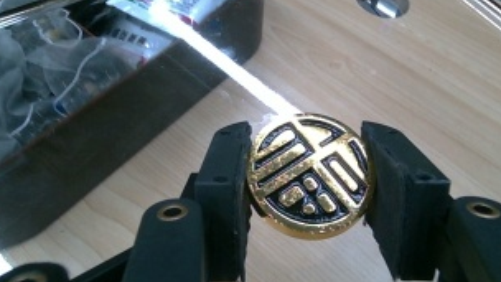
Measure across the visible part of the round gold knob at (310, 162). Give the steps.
True span ~ 3.2 cm
Edge pixels: (310, 114), (310, 238)
Span in the image = 238 - 114 = 124 px
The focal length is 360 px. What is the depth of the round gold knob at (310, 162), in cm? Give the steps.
Distance = focal length * true span / span in the image = 360 * 3.2 / 124 = 9.3 cm
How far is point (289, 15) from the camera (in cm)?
30.9
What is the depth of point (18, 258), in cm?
18.9
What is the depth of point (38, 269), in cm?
5.7
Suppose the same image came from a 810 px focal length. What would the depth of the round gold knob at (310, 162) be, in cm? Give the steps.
Distance = focal length * true span / span in the image = 810 * 3.2 / 124 = 20.9 cm
